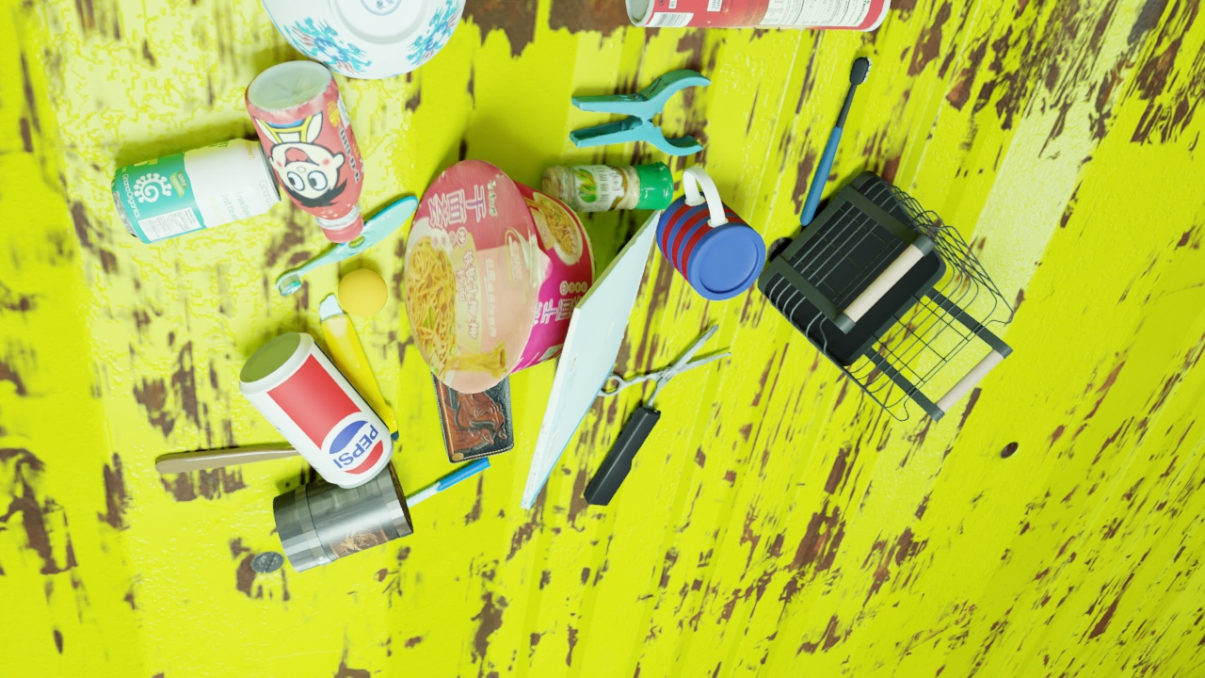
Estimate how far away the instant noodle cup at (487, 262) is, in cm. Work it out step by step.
Edge pixels: (477, 160), (477, 393)
Physical size ~ 18.5 cm
Size in pixels = 393 - 160 = 233 px
Focal length ~ 860 px
Depth = focal length * physical size / size in pixels = 860 * 18.5 / 233 = 68.3 cm
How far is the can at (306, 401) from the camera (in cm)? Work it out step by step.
Edge pixels: (261, 347), (372, 478)
Physical size ~ 14.6 cm
Size in pixels = sqrt((372 - 261)**2 + (478 - 347)**2) = 172 px
Depth = focal length * physical size / size in pixels = 860 * 14.6 / 172 = 73.0 cm
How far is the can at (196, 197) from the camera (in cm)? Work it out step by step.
Edge pixels: (117, 209), (271, 170)
Physical size ~ 11.2 cm
Size in pixels = sqrt((271 - 117)**2 + (209 - 170)**2) = 159 px
Depth = focal length * physical size / size in pixels = 860 * 11.2 / 159 = 60.6 cm
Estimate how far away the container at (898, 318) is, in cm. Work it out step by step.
Edge pixels: (819, 210), (984, 377)
Physical size ~ 23.7 cm
Size in pixels = sqrt((984 - 819)**2 + (377 - 210)**2) = 235 px
Depth = focal length * physical size / size in pixels = 860 * 23.7 / 235 = 86.7 cm
